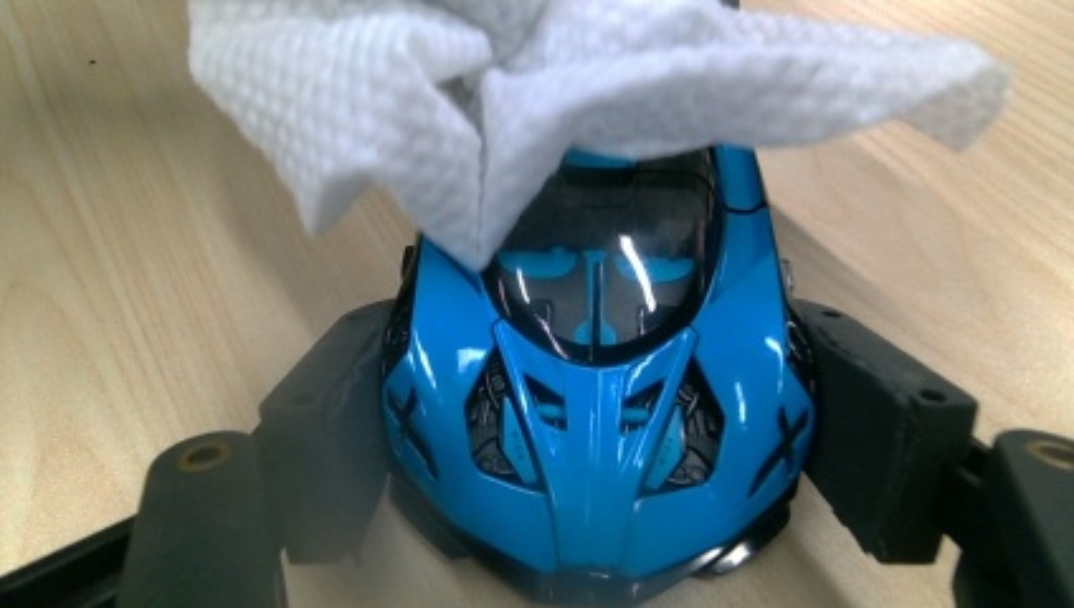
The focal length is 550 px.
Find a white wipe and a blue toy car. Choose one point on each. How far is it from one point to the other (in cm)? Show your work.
White wipe: at (431, 100), depth ≈ 7.6 cm
Blue toy car: at (599, 406), depth ≈ 8.2 cm
Gap in the image plane ≈ 5.0 cm
Depth gap = 8.2 - 7.6 = 0.6 cm
Distance = √(gap in the image plane² + depth gap²) = √(5.0² + 0.6²) = 5.0 cm
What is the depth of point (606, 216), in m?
0.084
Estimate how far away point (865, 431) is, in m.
0.067
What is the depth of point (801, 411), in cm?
7.2
